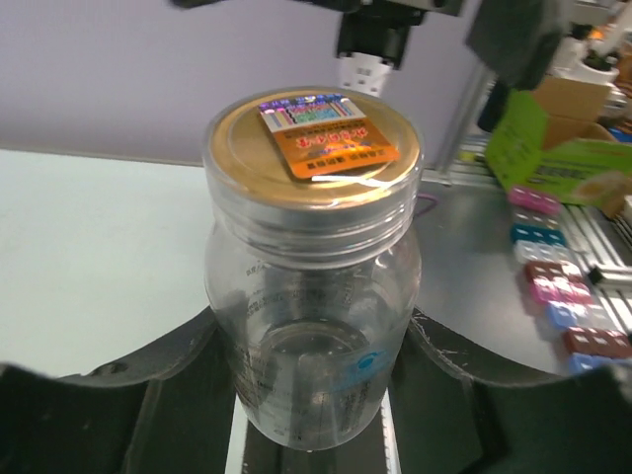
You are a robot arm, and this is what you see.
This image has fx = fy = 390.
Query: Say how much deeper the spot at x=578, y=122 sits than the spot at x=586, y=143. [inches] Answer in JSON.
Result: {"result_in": 6.7}
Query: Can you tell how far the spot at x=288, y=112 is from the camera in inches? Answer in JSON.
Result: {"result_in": 3.0}
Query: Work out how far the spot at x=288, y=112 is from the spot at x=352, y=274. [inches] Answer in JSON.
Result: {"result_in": 1.4}
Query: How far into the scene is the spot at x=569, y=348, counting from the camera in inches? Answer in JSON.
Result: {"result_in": 21.8}
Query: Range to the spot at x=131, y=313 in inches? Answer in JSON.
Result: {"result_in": 20.5}
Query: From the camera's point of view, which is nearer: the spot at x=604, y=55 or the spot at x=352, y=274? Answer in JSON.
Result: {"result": "spot at x=352, y=274"}
